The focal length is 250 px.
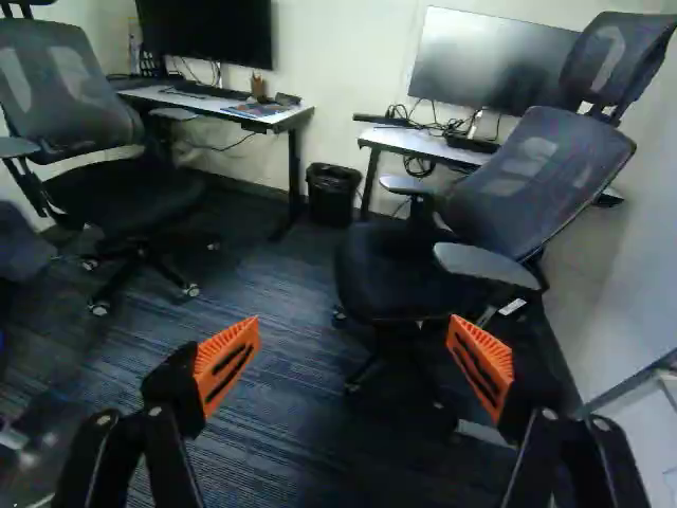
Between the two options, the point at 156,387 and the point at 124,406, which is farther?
the point at 124,406

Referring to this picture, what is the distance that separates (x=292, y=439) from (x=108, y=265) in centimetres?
133.3

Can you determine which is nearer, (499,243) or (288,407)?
(499,243)

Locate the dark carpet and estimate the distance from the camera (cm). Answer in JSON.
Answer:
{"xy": [274, 414], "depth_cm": 93.3}

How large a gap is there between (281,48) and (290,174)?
27.74 inches

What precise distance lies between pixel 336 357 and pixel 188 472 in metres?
1.11

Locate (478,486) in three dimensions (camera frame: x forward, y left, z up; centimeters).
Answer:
(84.3, -44.5, -75.9)

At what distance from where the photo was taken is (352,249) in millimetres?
892

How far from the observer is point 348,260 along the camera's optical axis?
2.789 feet

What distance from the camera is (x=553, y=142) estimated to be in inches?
25.65

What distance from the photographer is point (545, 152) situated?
66.6cm

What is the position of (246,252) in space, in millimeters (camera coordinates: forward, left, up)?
(1568, 627, 69)

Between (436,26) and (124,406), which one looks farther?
(436,26)

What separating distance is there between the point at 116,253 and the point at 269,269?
790mm

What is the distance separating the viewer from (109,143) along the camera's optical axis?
3.392 ft

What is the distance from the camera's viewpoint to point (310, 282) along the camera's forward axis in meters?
1.45

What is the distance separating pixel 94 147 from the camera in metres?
1.01

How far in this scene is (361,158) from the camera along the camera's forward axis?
1750 millimetres
